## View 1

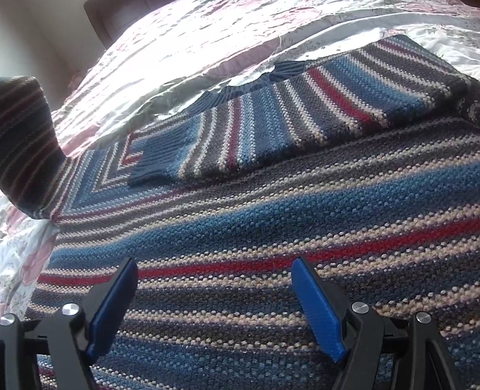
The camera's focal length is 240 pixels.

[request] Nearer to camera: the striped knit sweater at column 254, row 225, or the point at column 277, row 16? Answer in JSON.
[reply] {"estimate": "striped knit sweater at column 254, row 225"}
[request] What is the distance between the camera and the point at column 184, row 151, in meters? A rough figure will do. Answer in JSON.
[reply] {"estimate_m": 0.28}
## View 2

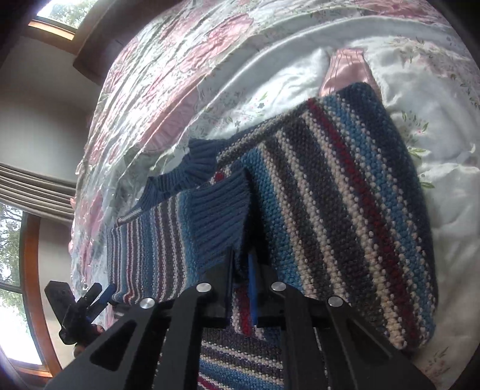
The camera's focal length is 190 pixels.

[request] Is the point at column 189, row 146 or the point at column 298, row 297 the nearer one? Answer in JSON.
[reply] {"estimate": "point at column 298, row 297"}
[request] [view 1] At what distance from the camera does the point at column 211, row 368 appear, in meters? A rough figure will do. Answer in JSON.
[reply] {"estimate_m": 0.11}
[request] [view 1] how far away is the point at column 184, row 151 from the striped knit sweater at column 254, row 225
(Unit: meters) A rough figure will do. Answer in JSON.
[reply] {"estimate_m": 0.15}
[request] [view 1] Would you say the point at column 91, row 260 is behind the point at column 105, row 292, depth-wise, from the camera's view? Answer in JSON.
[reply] {"estimate": true}
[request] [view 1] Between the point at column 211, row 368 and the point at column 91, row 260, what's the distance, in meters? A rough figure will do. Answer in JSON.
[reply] {"estimate_m": 0.18}
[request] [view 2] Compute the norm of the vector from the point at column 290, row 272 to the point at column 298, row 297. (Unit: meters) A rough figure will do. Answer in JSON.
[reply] {"estimate_m": 0.04}
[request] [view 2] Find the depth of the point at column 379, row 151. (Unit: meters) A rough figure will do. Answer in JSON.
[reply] {"estimate_m": 0.08}
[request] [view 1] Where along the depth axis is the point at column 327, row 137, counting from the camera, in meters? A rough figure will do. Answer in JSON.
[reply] {"estimate_m": 0.18}
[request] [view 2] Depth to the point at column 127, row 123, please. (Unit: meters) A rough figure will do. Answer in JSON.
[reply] {"estimate_m": 0.46}
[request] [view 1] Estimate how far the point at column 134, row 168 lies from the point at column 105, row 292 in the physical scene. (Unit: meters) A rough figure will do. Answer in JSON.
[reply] {"estimate_m": 0.26}
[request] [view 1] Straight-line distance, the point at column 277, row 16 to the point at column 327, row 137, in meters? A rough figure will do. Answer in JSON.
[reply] {"estimate_m": 0.54}
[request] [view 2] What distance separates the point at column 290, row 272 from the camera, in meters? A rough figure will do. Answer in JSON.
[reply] {"estimate_m": 0.11}
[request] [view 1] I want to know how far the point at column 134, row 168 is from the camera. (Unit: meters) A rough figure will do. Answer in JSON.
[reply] {"estimate_m": 0.31}
